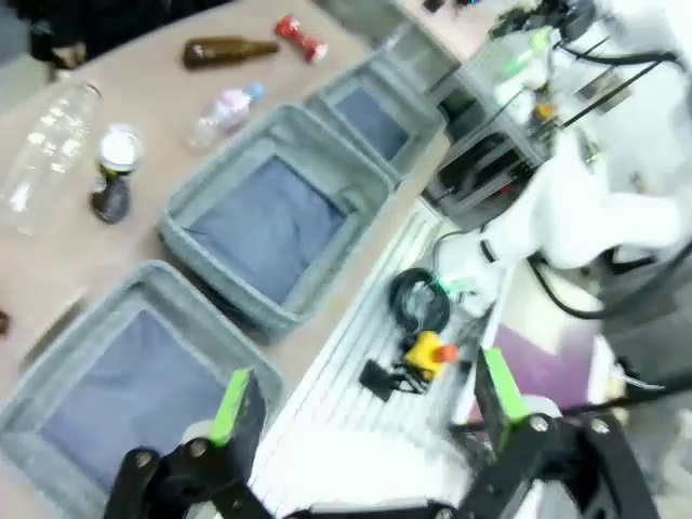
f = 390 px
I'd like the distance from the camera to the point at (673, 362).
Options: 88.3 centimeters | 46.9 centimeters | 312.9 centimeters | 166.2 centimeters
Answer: 166.2 centimeters
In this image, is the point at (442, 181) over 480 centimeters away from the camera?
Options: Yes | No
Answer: No
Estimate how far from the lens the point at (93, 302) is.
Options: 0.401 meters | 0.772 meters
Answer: 0.401 meters
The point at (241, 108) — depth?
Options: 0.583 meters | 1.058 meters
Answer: 0.583 meters
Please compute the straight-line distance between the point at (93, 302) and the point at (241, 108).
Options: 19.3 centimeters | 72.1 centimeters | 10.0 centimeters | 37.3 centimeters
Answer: 37.3 centimeters
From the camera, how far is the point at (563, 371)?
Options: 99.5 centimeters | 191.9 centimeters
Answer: 99.5 centimeters
